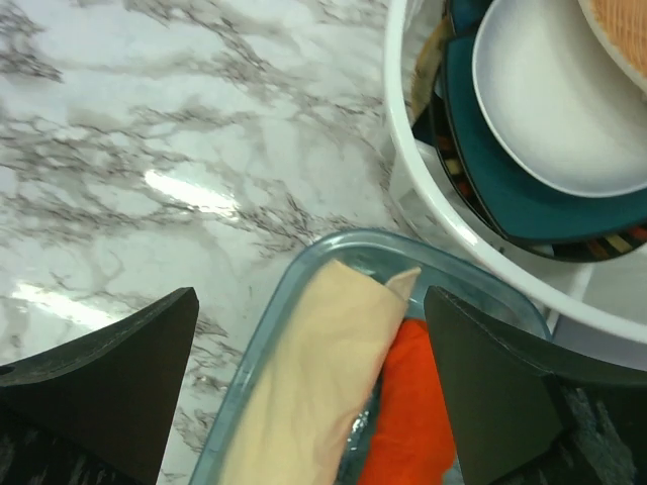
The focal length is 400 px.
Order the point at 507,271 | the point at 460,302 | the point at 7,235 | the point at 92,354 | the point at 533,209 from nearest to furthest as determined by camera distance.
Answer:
the point at 92,354, the point at 460,302, the point at 507,271, the point at 533,209, the point at 7,235

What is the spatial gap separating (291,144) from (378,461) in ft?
1.013

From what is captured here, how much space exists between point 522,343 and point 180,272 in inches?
14.19

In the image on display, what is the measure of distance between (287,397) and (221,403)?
101mm

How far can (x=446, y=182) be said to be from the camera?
30.7 cm

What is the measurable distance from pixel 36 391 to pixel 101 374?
19 mm

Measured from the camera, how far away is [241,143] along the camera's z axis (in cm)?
40.7

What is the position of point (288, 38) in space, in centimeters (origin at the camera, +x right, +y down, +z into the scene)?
(-4.0, -21.7, 41.6)

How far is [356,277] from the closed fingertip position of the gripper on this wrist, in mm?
192

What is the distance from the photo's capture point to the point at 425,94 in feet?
1.142

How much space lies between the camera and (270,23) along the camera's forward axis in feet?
1.365

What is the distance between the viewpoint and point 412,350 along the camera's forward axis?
1.138ft

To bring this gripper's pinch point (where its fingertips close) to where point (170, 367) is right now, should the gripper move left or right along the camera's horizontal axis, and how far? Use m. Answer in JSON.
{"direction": "left", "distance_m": 0.043}

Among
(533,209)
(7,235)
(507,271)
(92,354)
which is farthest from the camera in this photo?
(7,235)

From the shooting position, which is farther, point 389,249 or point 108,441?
point 389,249

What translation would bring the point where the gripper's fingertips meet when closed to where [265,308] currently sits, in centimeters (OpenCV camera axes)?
(-5.4, 4.4, 24.4)

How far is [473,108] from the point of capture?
0.296 metres

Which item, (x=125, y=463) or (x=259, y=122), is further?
(x=259, y=122)

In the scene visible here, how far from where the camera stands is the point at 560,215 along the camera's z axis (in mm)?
293

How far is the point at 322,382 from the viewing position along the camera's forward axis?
33.3cm

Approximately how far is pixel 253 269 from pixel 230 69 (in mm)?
209

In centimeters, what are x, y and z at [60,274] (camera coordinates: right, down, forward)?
(-26.3, 2.9, 38.8)

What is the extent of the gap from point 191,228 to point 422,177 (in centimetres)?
24.7

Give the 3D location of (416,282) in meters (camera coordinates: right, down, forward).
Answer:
(0.080, 0.034, 0.357)

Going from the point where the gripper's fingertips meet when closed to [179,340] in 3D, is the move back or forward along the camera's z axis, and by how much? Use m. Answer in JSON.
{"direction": "back", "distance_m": 0.018}

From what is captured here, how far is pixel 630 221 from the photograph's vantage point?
11.72 inches

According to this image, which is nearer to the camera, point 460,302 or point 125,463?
point 125,463
